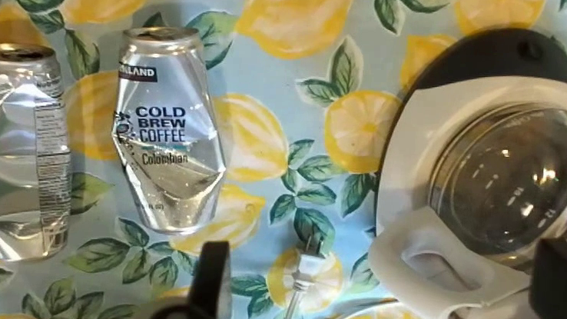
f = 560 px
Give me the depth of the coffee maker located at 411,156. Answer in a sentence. It's about 453 mm away.
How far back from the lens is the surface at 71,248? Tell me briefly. Depth: 474 mm.
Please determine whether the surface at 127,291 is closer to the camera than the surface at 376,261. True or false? false
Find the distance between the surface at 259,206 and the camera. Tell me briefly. About 491 mm.
